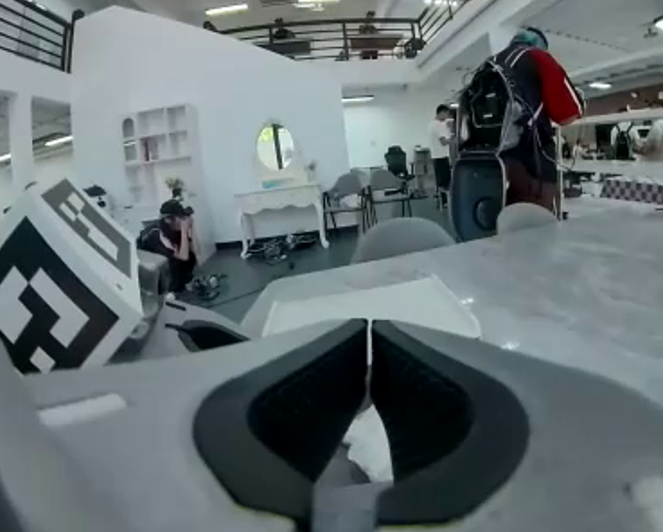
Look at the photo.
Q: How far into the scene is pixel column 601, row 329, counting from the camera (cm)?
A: 28.5
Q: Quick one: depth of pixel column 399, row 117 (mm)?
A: 4513
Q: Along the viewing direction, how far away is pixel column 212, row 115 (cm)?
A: 283.8
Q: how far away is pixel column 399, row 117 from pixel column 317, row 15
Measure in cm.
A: 290.5
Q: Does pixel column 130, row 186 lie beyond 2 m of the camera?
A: yes
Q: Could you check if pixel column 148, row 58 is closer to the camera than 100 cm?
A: no
